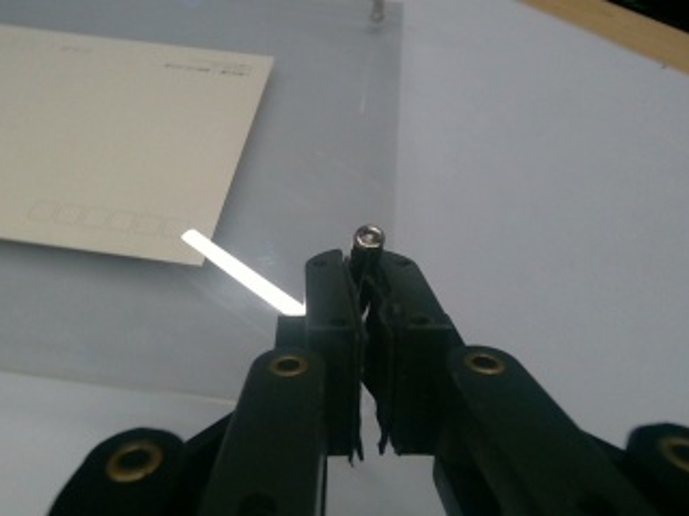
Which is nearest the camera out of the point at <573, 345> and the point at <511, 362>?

point at <511, 362>

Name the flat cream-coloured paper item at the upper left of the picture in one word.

Envelope

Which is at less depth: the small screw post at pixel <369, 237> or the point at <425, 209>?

small screw post at pixel <369, 237>

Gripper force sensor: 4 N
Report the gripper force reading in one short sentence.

The gripper force sensor reads 4 N.

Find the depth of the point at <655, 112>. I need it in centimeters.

26.7

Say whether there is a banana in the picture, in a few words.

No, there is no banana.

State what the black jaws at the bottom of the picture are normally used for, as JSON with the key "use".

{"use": "gripping and holding objects"}

